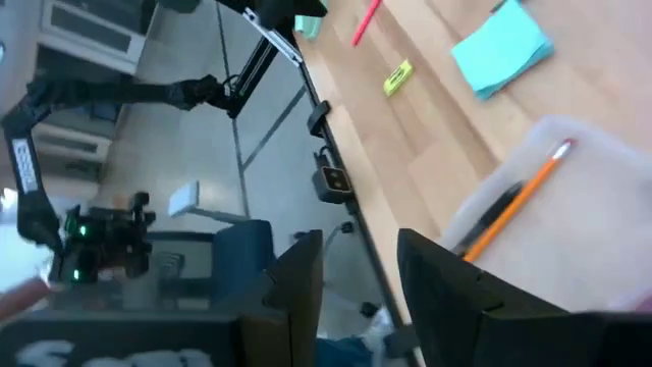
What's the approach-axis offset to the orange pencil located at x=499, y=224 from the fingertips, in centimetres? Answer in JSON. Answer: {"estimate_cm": 18.5}
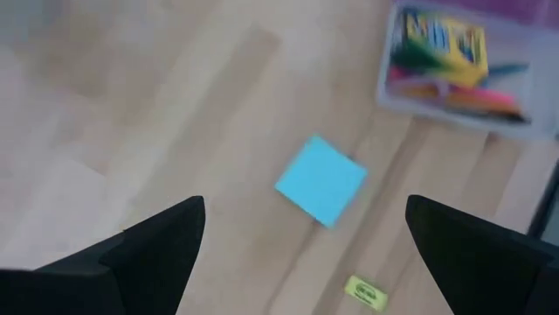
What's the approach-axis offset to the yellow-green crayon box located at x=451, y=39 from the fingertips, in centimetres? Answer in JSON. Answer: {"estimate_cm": 26.0}
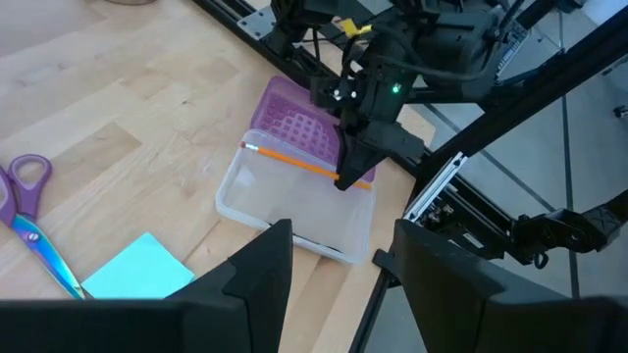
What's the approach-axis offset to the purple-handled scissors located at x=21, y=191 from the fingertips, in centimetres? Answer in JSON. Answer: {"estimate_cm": 20.3}
